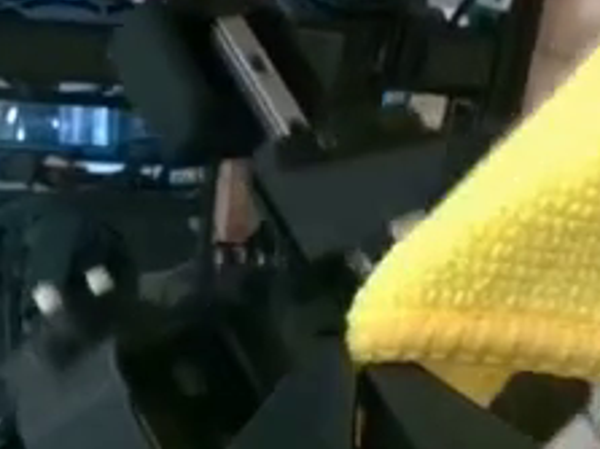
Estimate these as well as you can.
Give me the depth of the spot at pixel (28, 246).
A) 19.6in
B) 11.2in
B
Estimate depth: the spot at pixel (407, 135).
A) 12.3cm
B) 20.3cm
B
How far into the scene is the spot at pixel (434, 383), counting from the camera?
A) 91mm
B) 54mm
A
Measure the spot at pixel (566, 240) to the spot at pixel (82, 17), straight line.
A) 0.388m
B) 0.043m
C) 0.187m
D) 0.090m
A
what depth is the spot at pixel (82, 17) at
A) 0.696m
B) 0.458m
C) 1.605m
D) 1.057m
B
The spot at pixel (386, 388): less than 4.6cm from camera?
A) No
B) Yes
A
